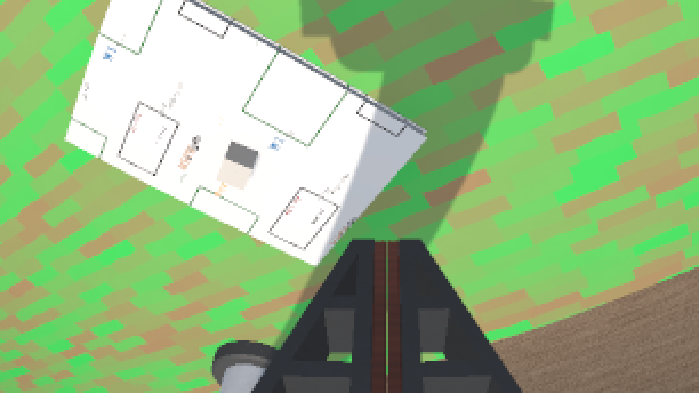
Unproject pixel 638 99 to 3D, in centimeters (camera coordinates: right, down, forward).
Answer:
(19.8, -6.6, 34.7)

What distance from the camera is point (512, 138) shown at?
0.38m

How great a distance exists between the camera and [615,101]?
351 millimetres

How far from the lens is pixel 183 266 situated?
489 mm

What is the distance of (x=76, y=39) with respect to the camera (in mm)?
352

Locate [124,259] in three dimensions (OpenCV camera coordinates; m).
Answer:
(-0.208, 0.058, 0.491)

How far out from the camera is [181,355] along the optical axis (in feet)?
1.92

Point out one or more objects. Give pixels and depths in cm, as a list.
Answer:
- cube (236, 165): 37.3 cm
- book (220, 94): 36.3 cm

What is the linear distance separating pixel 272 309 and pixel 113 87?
0.833ft

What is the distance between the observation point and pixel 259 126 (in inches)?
14.83

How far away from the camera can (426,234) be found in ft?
1.45

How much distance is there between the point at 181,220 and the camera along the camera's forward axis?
17.83 inches
